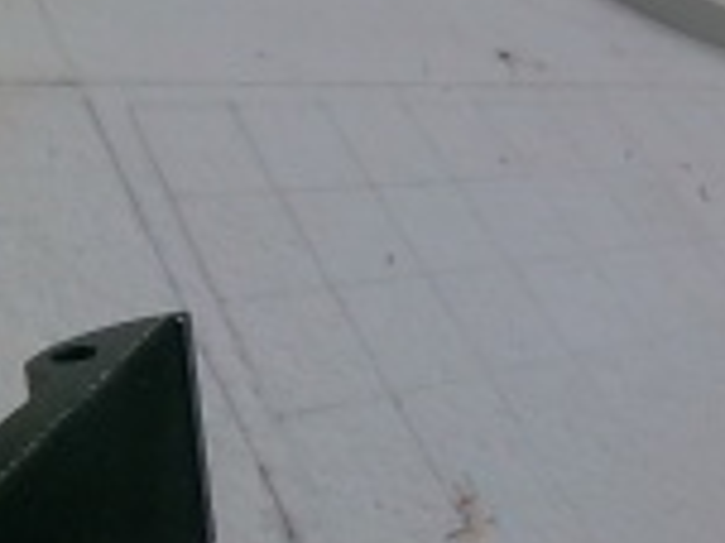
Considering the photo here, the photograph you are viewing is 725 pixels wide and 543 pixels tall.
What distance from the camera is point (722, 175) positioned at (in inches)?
10.00

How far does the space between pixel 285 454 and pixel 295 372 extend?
0.052 feet

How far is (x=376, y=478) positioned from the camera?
15.8 centimetres

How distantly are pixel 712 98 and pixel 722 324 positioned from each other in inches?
3.71

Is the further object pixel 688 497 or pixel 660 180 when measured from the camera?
pixel 660 180

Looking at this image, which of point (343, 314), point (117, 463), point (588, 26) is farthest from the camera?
point (588, 26)

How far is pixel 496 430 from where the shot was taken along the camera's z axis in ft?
0.56

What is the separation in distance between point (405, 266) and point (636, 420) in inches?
1.99

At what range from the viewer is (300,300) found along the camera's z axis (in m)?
0.18

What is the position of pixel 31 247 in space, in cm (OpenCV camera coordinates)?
(-4.9, -0.3, 17.0)

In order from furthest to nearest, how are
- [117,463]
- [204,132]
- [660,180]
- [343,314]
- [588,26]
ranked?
[588,26] > [660,180] > [204,132] > [343,314] > [117,463]

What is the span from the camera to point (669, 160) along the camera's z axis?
0.820 feet

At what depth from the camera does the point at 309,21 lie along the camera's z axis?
241 millimetres

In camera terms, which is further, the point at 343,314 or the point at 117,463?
the point at 343,314

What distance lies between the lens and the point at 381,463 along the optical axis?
0.525ft

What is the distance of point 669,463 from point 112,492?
120mm

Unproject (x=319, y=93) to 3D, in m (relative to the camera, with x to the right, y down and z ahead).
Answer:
(-0.008, -0.037, 0.223)

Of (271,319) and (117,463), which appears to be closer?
(117,463)

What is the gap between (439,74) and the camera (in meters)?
0.24

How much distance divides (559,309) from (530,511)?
0.05 meters

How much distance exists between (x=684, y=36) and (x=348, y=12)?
113mm

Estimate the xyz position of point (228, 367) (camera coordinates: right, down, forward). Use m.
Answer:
(-0.020, 0.015, 0.165)

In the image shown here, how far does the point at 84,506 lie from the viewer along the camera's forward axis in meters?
0.08
